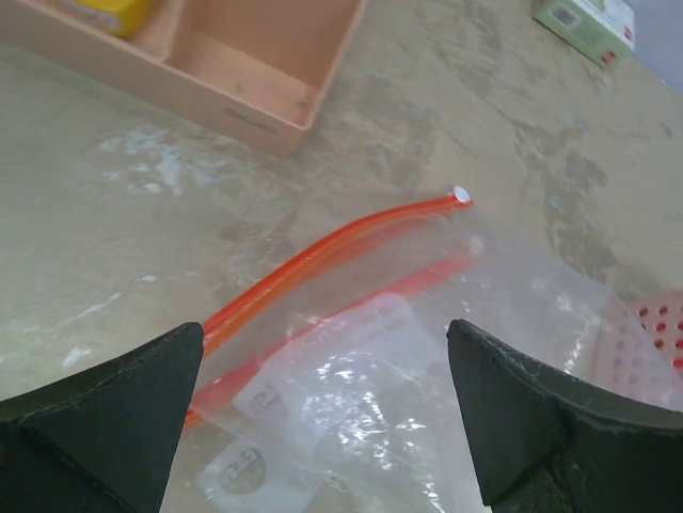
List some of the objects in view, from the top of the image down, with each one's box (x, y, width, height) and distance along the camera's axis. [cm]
- green white box: [534, 0, 101, 66]; 41.1 cm
- beige plastic bin: [0, 0, 368, 157]; 27.5 cm
- pink perforated basket: [591, 290, 92, 114]; 32.9 cm

